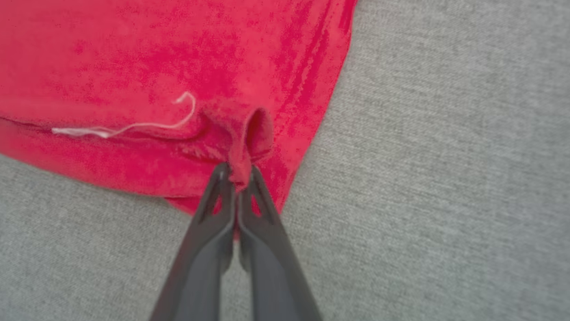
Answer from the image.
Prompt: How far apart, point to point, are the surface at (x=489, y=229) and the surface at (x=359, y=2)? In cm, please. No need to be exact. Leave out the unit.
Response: 10

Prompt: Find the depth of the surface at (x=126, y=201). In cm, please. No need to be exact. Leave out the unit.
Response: 14

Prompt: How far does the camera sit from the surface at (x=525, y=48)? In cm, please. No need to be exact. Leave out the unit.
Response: 14

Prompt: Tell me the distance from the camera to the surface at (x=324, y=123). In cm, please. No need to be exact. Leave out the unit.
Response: 14

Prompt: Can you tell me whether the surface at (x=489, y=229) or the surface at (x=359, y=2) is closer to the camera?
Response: surface at (x=489, y=229)

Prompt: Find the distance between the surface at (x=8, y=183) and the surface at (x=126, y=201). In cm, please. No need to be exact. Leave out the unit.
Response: 7

